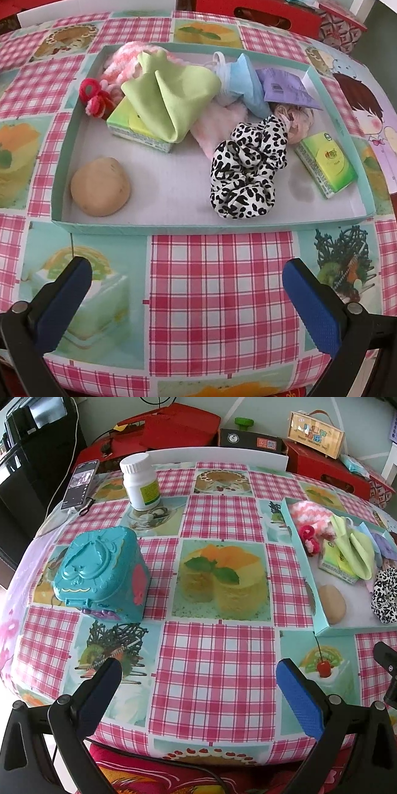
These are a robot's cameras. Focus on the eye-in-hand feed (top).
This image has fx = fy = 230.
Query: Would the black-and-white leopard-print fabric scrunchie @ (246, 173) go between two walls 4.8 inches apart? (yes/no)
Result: Yes
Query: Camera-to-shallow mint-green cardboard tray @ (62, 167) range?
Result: Close to 6.5 inches.
